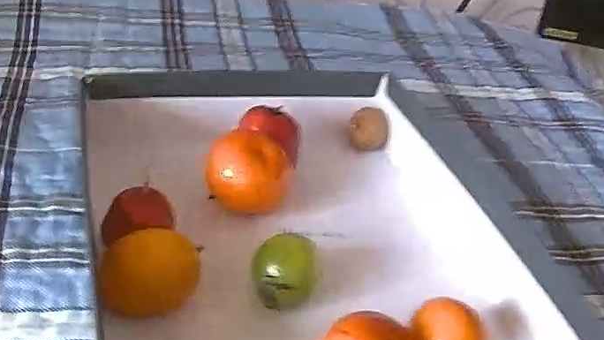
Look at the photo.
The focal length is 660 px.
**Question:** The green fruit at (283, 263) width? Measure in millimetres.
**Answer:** approx. 25 mm

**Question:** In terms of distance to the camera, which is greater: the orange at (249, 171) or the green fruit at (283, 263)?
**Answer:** the orange

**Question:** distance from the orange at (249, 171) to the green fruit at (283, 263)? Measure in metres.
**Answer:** approx. 0.056 m

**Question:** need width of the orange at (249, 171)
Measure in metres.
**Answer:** approx. 0.037 m

